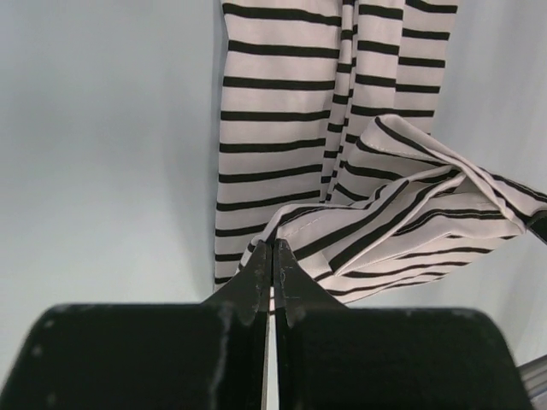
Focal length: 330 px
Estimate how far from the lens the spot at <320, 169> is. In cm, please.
23.3
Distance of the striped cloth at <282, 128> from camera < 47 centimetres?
yes
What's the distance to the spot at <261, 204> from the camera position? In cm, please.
22.3
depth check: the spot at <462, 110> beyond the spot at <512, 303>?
no
